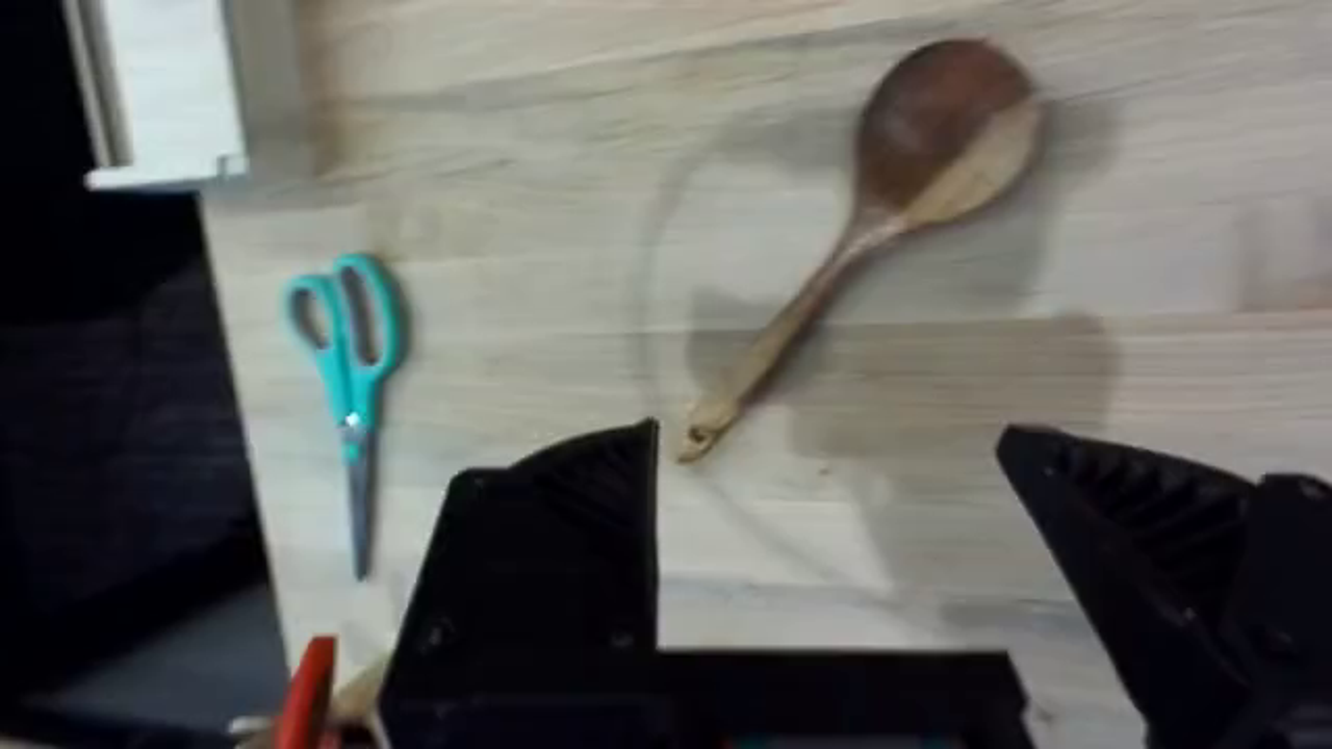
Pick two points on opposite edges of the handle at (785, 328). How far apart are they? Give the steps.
Physical size ≈ 15.3 cm
Edge pixels: (678, 451), (882, 220)
Size in pixels = √((882 - 678)² + (451 - 220)²) = 308 px
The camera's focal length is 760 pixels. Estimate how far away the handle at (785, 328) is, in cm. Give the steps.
Distance from the camera = focal length · physical size / size in pixels = 760 · 15.3 / 308 = 37.8 cm
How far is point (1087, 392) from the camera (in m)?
0.346
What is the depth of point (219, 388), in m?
1.777
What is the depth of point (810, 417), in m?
0.386
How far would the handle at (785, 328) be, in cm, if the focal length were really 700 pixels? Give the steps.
Distance from the camera = focal length · physical size / size in pixels = 700 · 15.3 / 308 = 34.8 cm
